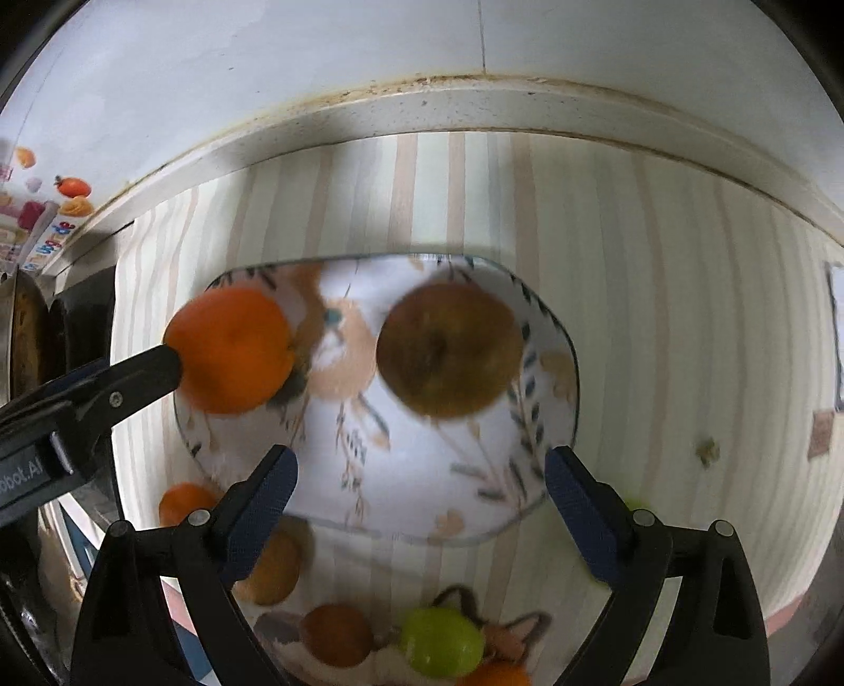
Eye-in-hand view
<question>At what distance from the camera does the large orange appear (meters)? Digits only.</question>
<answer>0.145</answer>
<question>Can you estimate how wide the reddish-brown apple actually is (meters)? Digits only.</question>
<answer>0.059</answer>
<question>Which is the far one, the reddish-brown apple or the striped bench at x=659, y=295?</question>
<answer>striped bench</answer>
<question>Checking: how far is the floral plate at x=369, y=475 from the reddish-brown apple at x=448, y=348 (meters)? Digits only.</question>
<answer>0.106</answer>
